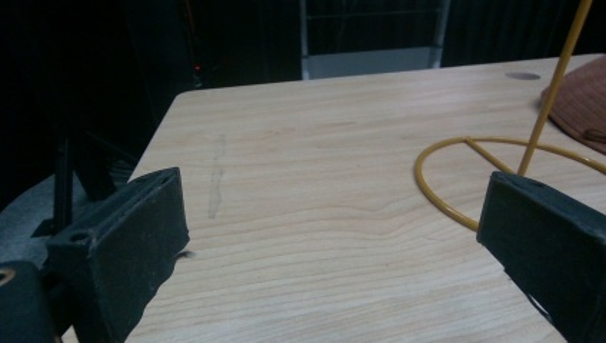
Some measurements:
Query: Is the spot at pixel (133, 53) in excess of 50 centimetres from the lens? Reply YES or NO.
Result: YES
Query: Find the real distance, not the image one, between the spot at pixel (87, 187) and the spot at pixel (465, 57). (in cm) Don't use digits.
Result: two hundred forty-eight centimetres
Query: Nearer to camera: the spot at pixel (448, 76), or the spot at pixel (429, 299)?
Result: the spot at pixel (429, 299)
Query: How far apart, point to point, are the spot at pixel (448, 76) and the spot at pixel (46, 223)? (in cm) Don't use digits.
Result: one hundred forty-three centimetres
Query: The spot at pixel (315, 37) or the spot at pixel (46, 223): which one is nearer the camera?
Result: the spot at pixel (46, 223)
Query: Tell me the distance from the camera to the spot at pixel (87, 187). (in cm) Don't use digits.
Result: one hundred eighteen centimetres
